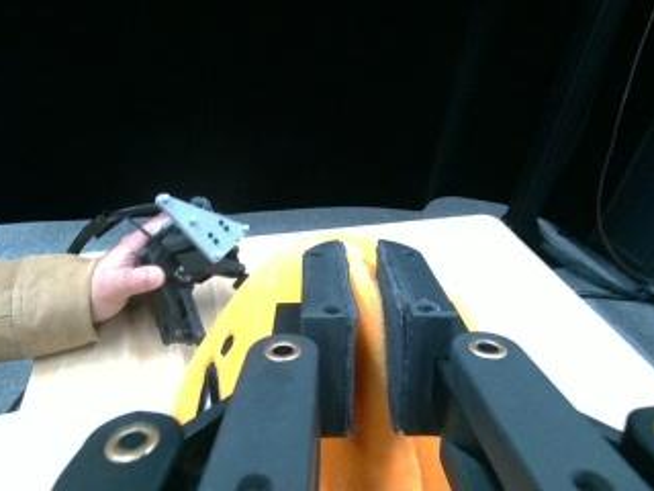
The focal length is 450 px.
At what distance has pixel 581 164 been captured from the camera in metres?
1.535

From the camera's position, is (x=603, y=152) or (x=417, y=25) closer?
(x=417, y=25)

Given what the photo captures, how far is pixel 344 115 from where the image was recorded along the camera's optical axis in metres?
1.361

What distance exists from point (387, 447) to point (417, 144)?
4.896 ft

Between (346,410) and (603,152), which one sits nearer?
(346,410)

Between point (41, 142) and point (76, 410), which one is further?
point (41, 142)

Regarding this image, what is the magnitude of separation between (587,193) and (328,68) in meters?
1.009

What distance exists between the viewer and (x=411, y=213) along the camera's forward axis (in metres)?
1.693

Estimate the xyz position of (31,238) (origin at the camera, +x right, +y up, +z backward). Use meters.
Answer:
(-1.063, 0.026, -1.579)

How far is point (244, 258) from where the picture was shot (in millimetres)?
556

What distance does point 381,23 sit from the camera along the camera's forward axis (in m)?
1.221

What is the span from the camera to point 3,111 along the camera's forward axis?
1138mm

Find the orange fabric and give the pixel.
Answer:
[364,307]

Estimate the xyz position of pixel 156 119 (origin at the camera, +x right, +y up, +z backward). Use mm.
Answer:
(-477, 352, -1235)

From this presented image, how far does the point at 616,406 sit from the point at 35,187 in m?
1.450

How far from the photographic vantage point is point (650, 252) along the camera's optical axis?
4.847 feet

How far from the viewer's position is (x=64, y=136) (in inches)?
47.48

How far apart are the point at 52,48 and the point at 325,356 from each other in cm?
130.7
